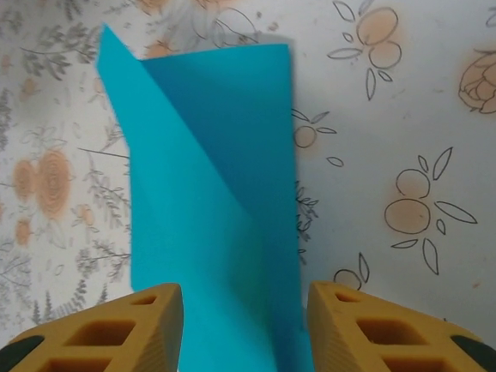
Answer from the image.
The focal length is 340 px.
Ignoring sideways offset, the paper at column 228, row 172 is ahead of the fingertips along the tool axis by 0.053 metres.
